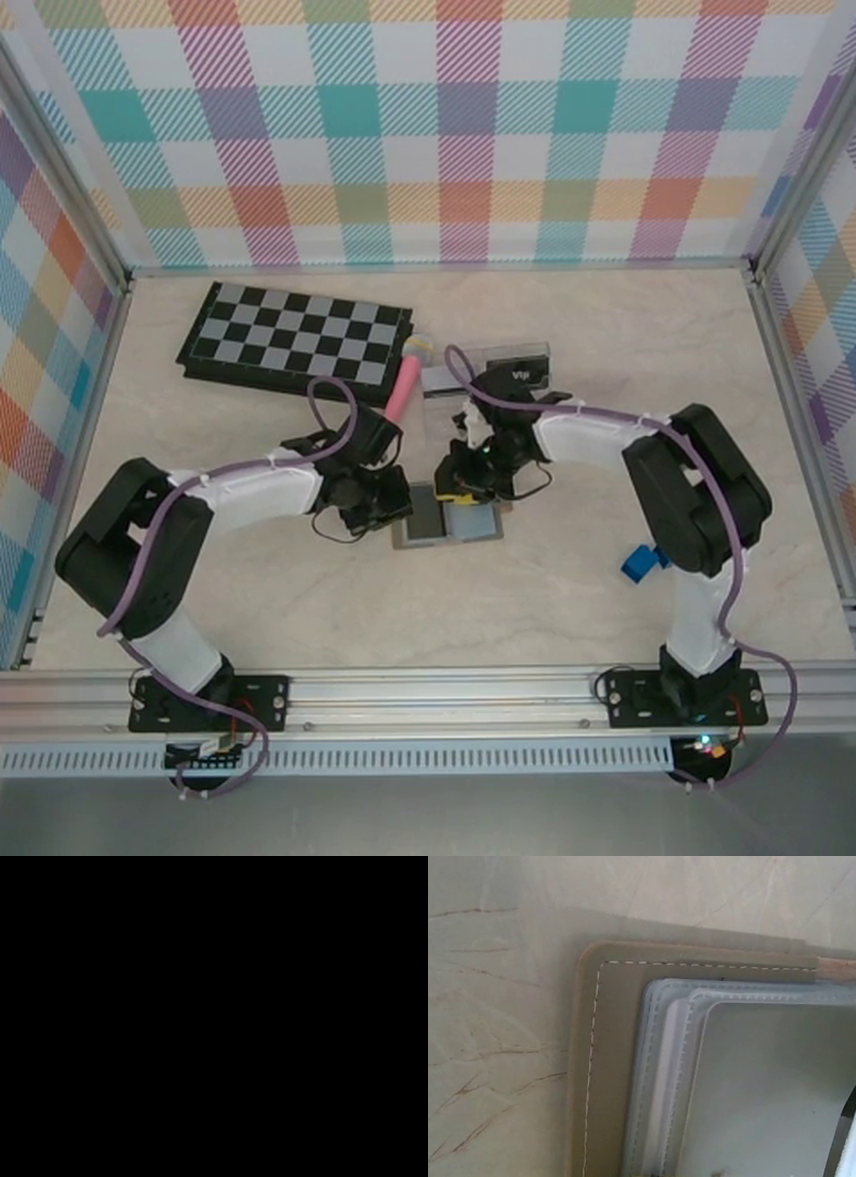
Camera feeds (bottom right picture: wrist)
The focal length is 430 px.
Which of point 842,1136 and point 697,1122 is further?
point 842,1136

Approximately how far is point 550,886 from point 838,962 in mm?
73

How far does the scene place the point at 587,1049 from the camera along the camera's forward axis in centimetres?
8.6

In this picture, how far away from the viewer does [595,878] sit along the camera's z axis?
0.08 metres

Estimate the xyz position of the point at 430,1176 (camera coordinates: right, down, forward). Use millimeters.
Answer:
(-41, 31, 82)

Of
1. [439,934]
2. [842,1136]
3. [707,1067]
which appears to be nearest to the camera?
[439,934]

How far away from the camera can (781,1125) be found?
0.350 ft

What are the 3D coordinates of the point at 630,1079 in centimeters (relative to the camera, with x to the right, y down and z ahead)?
(-0.2, 1.3, 8.9)

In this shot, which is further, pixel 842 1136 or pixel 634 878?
pixel 842 1136

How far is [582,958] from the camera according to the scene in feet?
0.27

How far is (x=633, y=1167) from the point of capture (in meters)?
0.09

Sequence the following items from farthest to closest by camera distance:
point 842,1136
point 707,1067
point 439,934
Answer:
point 842,1136 → point 707,1067 → point 439,934

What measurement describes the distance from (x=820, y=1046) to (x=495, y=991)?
7.7 cm

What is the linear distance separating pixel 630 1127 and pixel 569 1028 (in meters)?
0.03

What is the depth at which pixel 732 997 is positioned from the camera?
91mm

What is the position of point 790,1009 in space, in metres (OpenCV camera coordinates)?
(0.034, -0.001, 0.098)

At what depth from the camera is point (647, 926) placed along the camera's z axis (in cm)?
8.5

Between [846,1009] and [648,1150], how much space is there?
0.198 ft

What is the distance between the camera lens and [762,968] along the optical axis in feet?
0.32

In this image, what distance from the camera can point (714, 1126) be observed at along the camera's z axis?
0.10m

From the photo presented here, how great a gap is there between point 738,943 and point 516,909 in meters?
0.05
